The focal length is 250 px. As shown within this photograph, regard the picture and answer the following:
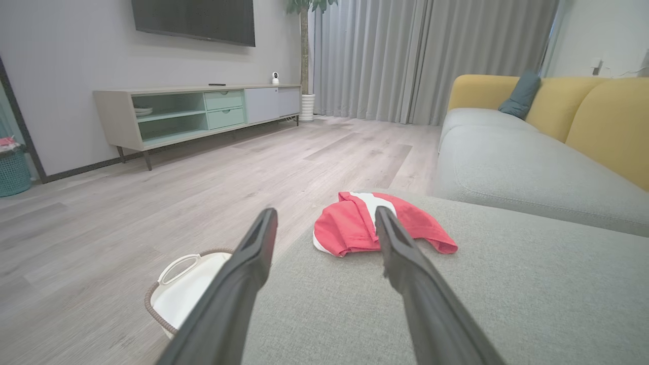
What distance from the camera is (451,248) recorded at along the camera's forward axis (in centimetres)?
34.5

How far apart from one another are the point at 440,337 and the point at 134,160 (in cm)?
230.1

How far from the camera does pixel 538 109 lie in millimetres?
1767

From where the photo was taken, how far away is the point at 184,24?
1.88 meters

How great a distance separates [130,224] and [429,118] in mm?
3690

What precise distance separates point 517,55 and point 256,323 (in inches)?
159.56

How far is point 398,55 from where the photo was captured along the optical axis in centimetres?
343.8

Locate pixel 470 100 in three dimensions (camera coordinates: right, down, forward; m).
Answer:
(1.514, -0.967, 2.530)

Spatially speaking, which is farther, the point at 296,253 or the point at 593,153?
the point at 593,153

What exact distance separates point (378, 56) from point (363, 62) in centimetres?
22.7

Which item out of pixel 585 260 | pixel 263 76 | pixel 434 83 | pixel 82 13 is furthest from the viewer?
pixel 434 83

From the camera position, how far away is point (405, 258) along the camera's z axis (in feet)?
0.25

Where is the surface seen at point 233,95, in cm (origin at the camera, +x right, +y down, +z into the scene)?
(-79.8, -86.0, 215.0)

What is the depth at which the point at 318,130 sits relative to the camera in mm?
2978

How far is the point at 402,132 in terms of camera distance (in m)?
3.08

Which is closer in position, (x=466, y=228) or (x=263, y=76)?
(x=466, y=228)

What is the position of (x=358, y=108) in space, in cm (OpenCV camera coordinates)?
(53.5, -136.9, 395.6)

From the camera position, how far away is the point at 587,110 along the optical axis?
1.18 metres

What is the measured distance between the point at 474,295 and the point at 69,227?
1488 millimetres

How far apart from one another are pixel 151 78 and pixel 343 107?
9.183ft

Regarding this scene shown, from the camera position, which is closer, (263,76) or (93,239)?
(93,239)

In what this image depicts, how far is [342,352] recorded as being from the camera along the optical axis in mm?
237

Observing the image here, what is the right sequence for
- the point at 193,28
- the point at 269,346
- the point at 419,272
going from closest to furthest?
the point at 419,272 → the point at 269,346 → the point at 193,28
